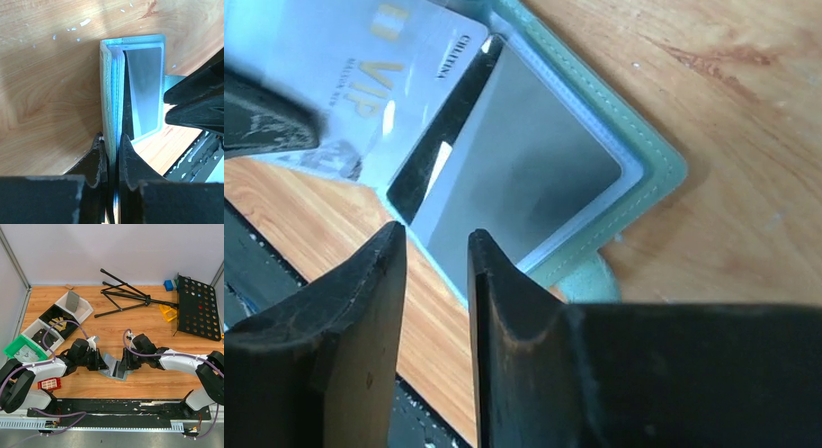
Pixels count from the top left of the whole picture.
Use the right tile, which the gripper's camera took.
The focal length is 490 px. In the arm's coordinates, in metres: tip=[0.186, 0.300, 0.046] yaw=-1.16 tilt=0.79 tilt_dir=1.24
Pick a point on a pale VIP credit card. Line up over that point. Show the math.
Pale VIP credit card: at (354, 93)
Spot straight below the gripper: (477, 207)
Gap right in the picture ≈ -0.032 m
Gap up in the picture ≈ 0.039 m
Picture right, in the arm's axes = (cos(yaw), sin(yaw)) = (cos(-1.16), sin(-1.16)) = (0.399, -0.917)
Picture up, in the arm's axes = (-sin(yaw), cos(yaw)) = (0.917, 0.399)
Move = gap right × picture right + gap up × picture up = -0.032 × (0.399, -0.917) + 0.039 × (0.917, 0.399) = (0.023, 0.045) m
Target = tip + move = (0.186, 0.300) + (0.023, 0.045) = (0.209, 0.345) m
Length of the move = √(0.023² + 0.045²) = 0.051 m
Lined up to begin with (within 0.02 m)? 0.051 ≥ 0.02, so no
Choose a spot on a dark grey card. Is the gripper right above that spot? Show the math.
Dark grey card: at (524, 179)
Spot straight below the gripper: (477, 207)
Gap right in the picture ≈ 0.018 m
Gap up in the picture ≈ 0.014 m
Picture right, in the arm's axes = (cos(yaw), sin(yaw)) = (cos(-1.16), sin(-1.16)) = (0.399, -0.917)
Picture up, in the arm's axes = (-sin(yaw), cos(yaw)) = (0.917, 0.399)
Move = gap right × picture right + gap up × picture up = 0.018 × (0.399, -0.917) + 0.014 × (0.917, 0.399) = (0.020, -0.011) m
Target = tip + move = (0.186, 0.300) + (0.020, -0.011) = (0.206, 0.289) m
Length of the move = √(0.020² + (-0.011)²) = 0.023 m
Lined up (within 0.02 m)? 0.023 ≥ 0.02, so no
